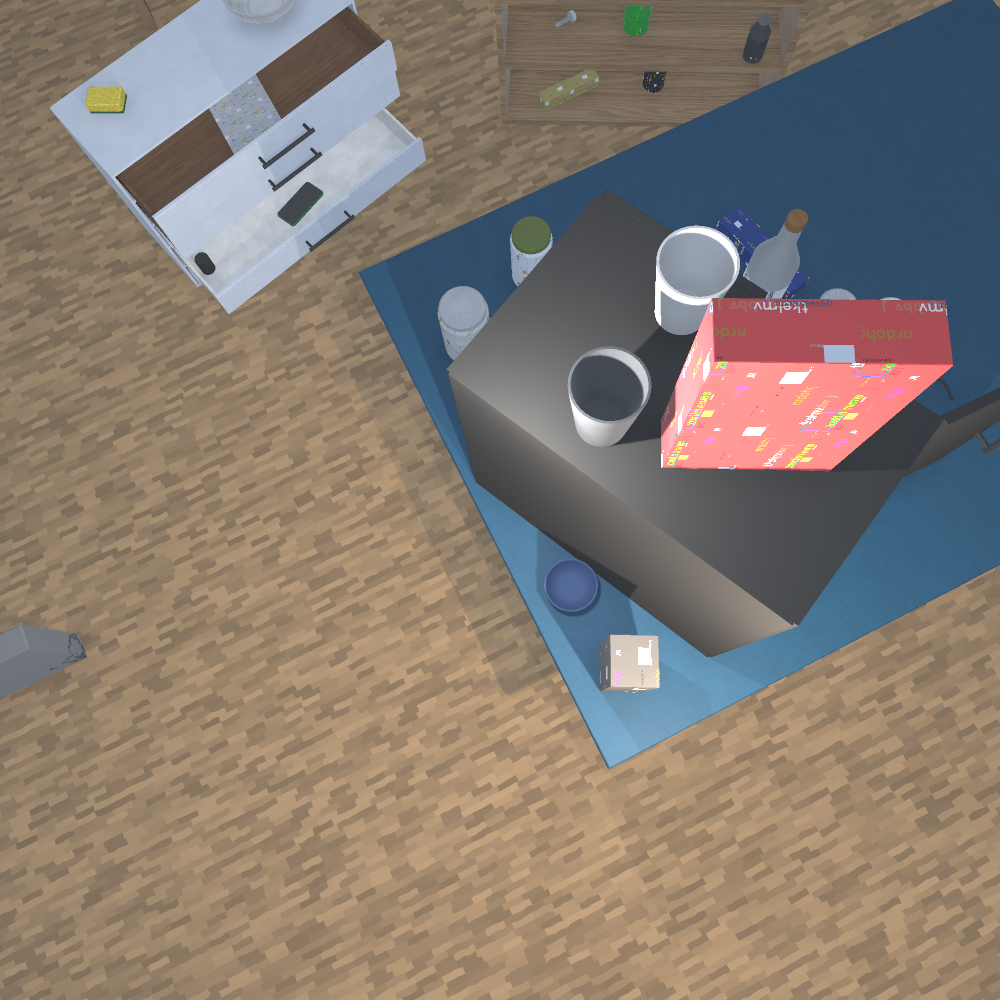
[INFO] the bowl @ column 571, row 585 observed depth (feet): 4.6
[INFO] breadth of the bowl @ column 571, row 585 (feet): 0.3
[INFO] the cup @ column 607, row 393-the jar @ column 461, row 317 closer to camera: cup
